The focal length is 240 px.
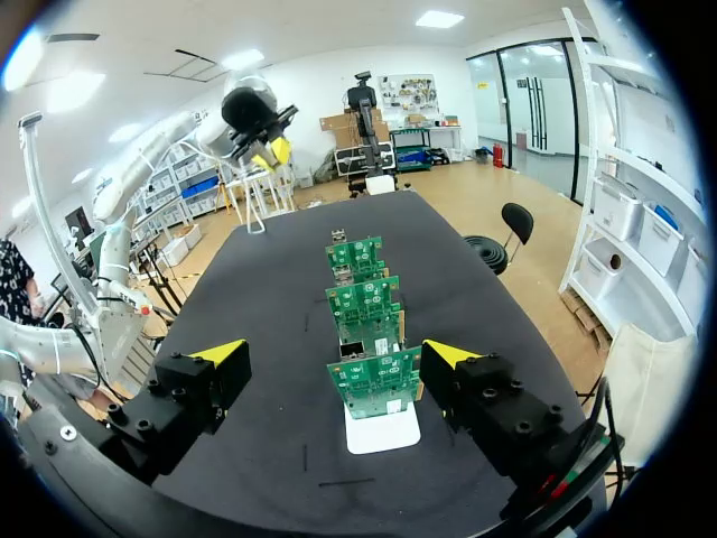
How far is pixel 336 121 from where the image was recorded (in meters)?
3.285

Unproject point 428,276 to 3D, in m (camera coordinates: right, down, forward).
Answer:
(0.156, 0.027, 0.415)

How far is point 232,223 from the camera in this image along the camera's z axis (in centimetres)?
323.7

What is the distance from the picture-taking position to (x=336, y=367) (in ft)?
0.469

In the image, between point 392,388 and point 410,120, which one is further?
point 410,120

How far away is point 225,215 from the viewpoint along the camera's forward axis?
12.155ft

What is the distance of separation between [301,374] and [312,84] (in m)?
4.192

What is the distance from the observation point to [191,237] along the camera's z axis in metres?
2.900

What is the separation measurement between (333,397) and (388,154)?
355.6 cm

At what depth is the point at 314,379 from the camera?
28.6 cm

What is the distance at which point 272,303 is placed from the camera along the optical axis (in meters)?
0.436

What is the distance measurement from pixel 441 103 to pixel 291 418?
4.760 metres

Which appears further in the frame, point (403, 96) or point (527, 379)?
point (403, 96)

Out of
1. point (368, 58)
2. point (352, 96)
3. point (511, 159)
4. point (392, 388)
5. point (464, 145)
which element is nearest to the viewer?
point (392, 388)

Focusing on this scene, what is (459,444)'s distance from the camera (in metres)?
0.172

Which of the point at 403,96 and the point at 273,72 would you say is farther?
the point at 403,96

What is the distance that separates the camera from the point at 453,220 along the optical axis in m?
2.044

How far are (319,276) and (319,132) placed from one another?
3.765 m

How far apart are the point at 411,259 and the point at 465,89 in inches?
187.54

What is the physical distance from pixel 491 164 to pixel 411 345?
4528 millimetres

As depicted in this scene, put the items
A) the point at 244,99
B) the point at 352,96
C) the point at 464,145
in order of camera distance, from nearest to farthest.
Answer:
the point at 244,99
the point at 352,96
the point at 464,145

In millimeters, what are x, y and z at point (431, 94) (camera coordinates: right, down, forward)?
(1587, -3001, 3262)

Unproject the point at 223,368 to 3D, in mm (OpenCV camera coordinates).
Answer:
(-47, 41, 76)
